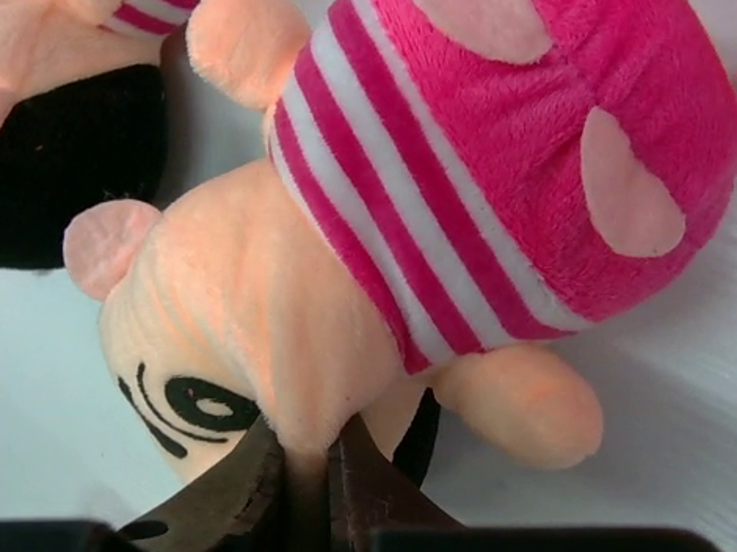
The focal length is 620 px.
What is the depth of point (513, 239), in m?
0.108
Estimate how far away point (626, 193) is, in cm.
10.4
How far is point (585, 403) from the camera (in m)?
0.124
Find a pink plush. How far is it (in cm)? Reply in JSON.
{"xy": [497, 167], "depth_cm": 10.4}
